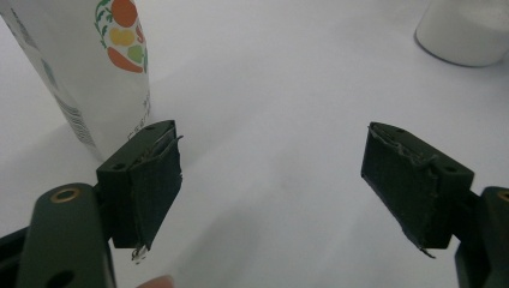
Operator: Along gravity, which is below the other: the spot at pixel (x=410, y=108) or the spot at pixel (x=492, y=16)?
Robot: It's the spot at pixel (x=410, y=108).
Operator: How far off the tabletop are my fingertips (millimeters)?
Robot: I'd estimate 50 millimeters.
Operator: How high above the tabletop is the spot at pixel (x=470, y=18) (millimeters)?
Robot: It's 39 millimeters up.
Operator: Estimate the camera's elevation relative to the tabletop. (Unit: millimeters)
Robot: The camera is at 140 millimeters.
